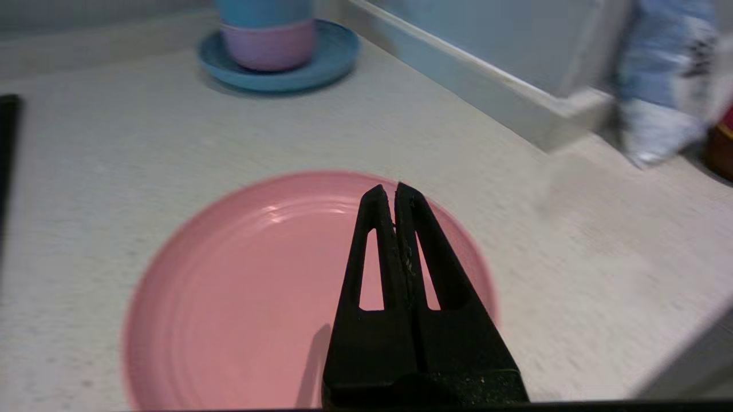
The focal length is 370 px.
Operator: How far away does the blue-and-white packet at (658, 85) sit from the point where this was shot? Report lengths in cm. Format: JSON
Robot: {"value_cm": 31.8}
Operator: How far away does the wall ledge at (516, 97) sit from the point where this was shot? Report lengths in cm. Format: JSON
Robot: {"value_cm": 36.3}
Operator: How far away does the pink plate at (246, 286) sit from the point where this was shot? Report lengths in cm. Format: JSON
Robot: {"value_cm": 23.3}
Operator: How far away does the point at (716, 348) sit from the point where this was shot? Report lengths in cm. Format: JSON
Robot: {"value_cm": 21.1}
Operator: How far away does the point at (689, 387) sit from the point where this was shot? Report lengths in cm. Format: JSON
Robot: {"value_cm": 19.6}
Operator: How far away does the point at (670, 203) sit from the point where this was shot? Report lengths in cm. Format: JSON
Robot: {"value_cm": 29.7}
